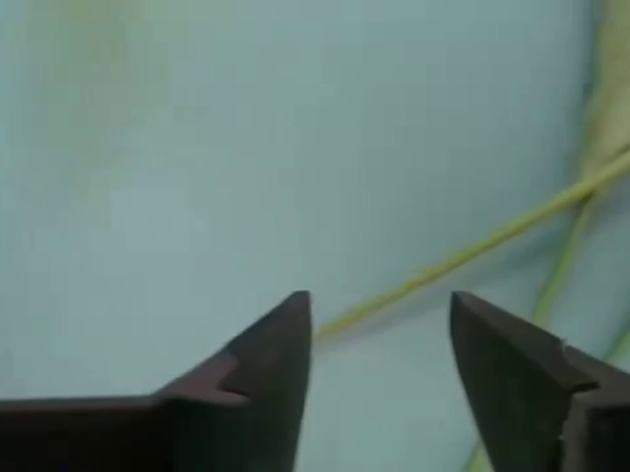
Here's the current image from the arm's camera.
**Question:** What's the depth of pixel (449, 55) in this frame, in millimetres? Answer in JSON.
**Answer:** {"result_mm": 143}

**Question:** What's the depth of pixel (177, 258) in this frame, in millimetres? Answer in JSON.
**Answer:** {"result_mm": 208}

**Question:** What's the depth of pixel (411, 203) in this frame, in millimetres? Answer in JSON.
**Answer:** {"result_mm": 157}

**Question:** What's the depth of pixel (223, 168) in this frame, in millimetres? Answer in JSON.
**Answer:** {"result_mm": 190}

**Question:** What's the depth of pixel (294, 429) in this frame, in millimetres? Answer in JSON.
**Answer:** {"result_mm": 84}

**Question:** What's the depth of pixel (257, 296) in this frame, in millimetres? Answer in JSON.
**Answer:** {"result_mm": 192}

